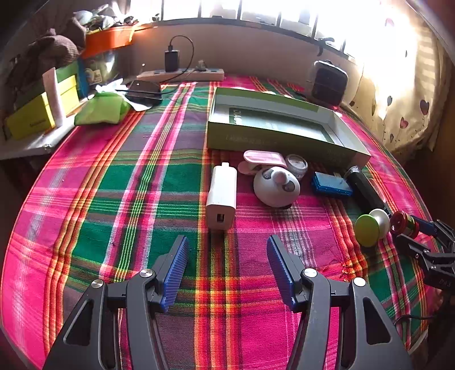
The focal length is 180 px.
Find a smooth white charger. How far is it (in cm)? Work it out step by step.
Location: (222, 196)
Endpoints: (207, 195), (236, 197)
Size in pixels = sqrt((236 - 207)^2 + (197 - 195)^2) = 29 px
Actual size: about 2.0 cm
Depth = focal length * actual size / size in pixels = 180 * 2.0 / 29 = 12.4 cm
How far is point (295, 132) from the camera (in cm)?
25.5
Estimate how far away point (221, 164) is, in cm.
18.6
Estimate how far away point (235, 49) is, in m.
0.458
